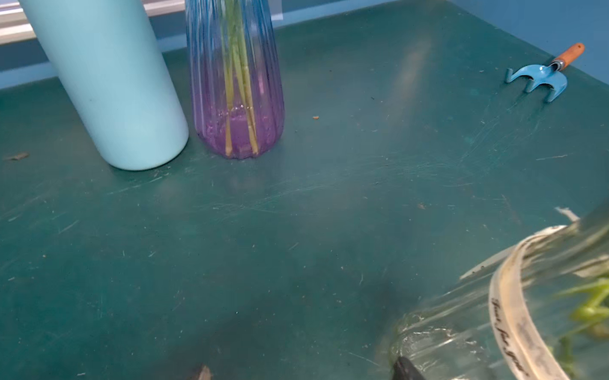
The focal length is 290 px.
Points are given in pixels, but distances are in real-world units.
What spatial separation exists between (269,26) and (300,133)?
12.6cm

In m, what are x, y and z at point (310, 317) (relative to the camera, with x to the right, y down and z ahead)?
(0.005, 0.097, 0.231)

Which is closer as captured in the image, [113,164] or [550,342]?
[550,342]

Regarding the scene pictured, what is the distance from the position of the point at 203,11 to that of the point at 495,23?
63.5 centimetres

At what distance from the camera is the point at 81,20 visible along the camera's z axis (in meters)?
0.205

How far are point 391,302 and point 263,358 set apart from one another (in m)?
0.112

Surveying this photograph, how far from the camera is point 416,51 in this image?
19.64 inches

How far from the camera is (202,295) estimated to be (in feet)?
0.771

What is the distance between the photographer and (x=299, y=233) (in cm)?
27.4

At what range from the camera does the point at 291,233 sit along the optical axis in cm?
27.4

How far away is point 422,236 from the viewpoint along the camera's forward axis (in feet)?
0.925

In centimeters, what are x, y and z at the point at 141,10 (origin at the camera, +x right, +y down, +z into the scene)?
(-13.2, -13.6, 23.5)

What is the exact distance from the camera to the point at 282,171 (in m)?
0.320

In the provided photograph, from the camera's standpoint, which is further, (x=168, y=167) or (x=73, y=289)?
(x=168, y=167)

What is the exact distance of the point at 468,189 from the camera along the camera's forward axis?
0.322 meters

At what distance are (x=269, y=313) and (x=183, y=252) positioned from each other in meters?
0.094

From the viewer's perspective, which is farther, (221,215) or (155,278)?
(221,215)

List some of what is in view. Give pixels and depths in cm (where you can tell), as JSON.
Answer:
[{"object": "clear glass vase", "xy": [562, 323]}, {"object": "ribbed blue-purple glass vase", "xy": [236, 56]}, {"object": "blue hand rake", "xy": [539, 75], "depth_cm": 45.9}, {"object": "light blue vase", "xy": [94, 56], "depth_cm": 22.2}]
